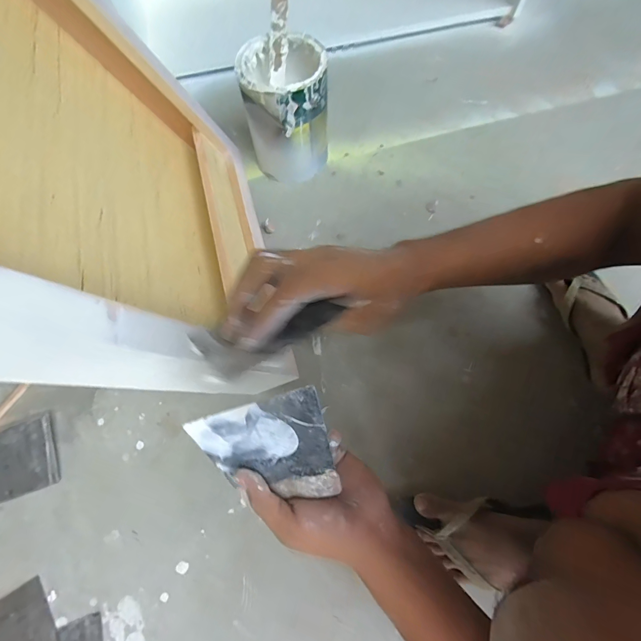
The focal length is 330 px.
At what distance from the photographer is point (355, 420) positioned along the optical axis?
1.837ft

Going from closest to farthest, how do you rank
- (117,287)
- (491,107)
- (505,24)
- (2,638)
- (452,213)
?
(117,287)
(2,638)
(452,213)
(491,107)
(505,24)

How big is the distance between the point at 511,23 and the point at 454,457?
1.19 meters

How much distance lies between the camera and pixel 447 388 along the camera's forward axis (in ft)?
1.92

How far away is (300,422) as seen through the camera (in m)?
0.25

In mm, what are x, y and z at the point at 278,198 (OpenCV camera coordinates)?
(-89, -260, 708)

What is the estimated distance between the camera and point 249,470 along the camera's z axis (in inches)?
10.48

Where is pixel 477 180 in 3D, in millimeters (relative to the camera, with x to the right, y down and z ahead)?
(348, -311, 738)

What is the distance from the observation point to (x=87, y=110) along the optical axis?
45.0cm

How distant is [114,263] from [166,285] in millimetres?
73

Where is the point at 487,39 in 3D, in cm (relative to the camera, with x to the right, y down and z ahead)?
(47.3, -79.7, 94.2)

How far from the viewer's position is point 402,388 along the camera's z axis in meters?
0.58

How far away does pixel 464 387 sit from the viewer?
0.58m

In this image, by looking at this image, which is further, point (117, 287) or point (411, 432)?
point (411, 432)

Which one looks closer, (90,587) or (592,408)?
(90,587)

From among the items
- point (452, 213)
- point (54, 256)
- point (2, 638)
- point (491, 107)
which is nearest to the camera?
point (54, 256)

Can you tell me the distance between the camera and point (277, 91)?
0.56 m

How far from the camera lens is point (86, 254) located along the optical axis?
0.36 metres

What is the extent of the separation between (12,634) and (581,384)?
915 mm

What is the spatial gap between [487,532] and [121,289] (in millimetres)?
558

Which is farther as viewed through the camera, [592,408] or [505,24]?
[505,24]

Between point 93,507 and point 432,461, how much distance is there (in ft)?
1.76

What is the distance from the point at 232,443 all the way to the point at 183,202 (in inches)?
18.46
